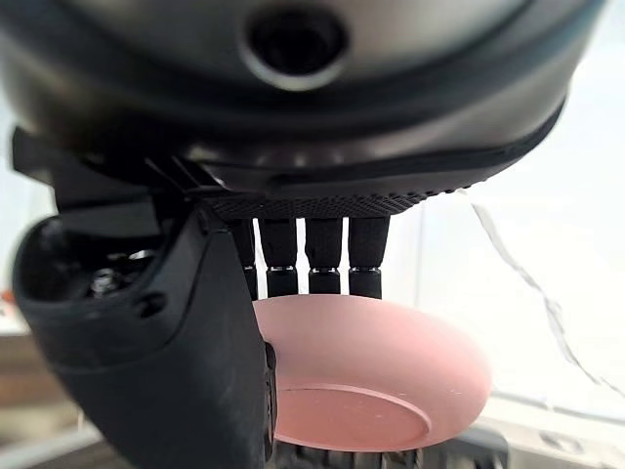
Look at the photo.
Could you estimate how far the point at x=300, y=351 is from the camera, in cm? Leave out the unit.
10.7
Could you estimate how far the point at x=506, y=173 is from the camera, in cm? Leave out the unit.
40.1
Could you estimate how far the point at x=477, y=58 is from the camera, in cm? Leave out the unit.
4.7
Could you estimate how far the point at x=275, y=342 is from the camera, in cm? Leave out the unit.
10.8
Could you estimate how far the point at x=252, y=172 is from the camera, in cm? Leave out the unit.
6.0
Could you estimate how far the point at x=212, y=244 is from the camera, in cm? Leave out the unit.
6.3
